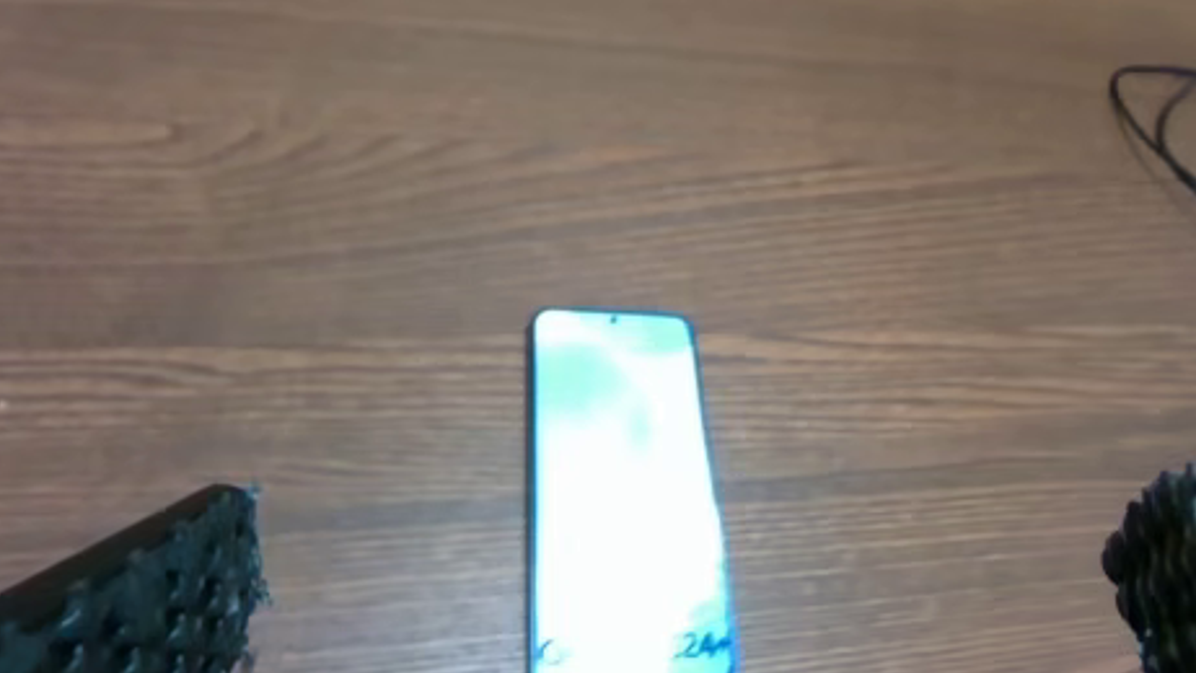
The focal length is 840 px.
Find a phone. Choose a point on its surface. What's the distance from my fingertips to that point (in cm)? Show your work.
Where the fingertips would meet: at (656, 532), depth ≈ 9.5 cm
Phone: at (630, 583), depth ≈ 31.7 cm
Ahead = object depth - fingertip depth = 31.7 - 9.5 = 22.2 cm
Right of the fingertips ≈ -1.2 cm
Down from the fingertips ≈ 9.8 cm
Distance = sqrt(ahead^2 + right^2 + down^2) = sqrt(22.2^2 + (-1.2)^2 + 9.8^2) = 24.3 cm
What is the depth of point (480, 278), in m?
0.392
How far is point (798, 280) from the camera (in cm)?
44.0
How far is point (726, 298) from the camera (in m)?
0.421
